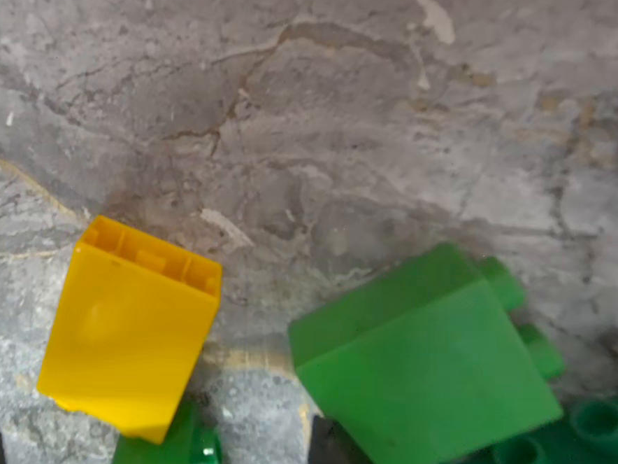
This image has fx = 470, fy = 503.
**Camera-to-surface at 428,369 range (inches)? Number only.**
4.1

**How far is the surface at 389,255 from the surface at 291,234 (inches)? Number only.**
0.8

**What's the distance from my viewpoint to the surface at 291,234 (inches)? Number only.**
4.2

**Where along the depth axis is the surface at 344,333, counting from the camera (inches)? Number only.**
4.1

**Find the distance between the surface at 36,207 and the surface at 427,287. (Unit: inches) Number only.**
3.3

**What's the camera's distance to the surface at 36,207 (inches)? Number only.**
3.8

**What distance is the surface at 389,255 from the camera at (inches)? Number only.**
4.4

